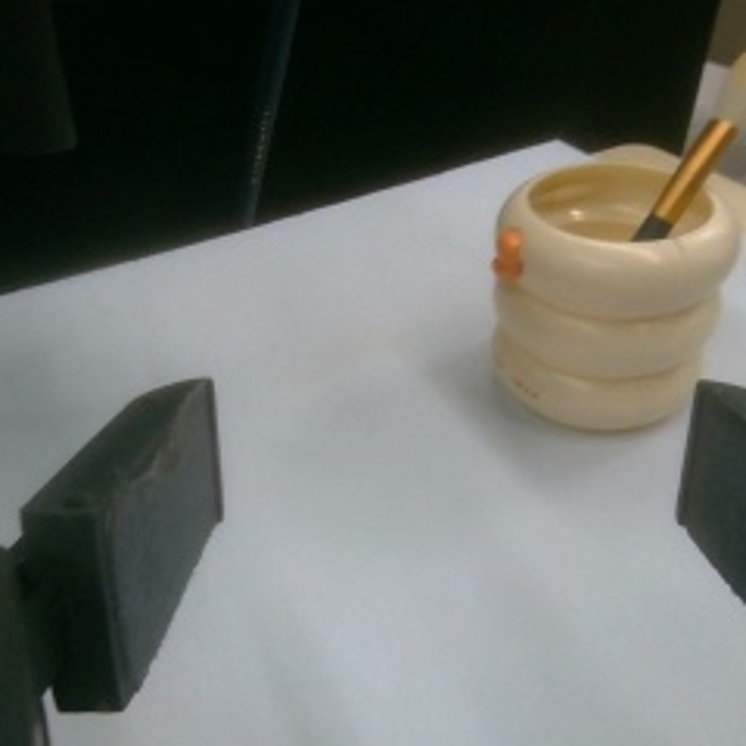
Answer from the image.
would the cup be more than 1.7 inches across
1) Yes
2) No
1) Yes
